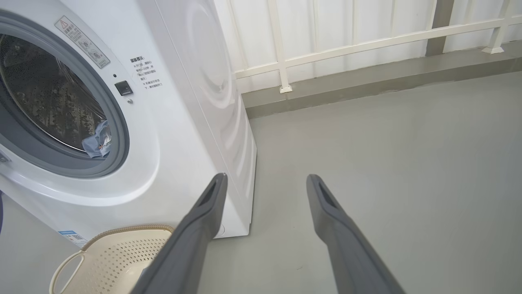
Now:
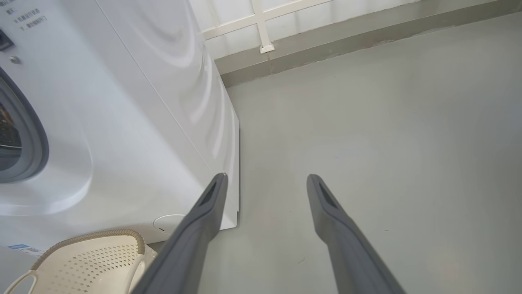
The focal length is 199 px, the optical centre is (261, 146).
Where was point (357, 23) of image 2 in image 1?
[367, 73]
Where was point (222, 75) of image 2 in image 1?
[247, 108]
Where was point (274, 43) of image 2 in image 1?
[292, 85]
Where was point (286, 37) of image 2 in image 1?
[303, 80]
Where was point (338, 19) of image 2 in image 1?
[350, 69]
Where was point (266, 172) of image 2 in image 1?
[276, 194]
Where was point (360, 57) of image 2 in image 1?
[367, 102]
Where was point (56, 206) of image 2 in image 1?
[113, 201]
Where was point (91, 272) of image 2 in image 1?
[123, 262]
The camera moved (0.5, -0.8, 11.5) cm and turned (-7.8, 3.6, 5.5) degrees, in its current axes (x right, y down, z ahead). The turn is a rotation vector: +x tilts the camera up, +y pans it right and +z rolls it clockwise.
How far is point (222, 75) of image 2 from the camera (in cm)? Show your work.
Match in image 1: (247, 108)
Lens distortion: small
Without the rotation = (247, 108) rotated by (7.8, -3.6, -5.5) degrees = (229, 81)
Disparity in x = 229 − 222 = 7 px, too small to triangulate
Depth ≈ 92.5 cm
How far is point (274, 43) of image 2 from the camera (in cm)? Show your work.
Match in image 1: (292, 85)
Lens distortion: small
Without the rotation = (292, 85) rotated by (7.8, -3.6, -5.5) degrees = (273, 52)
Disparity in y = 52 − 43 = 9 px, too small to triangulate
Depth ≈ 103.2 cm
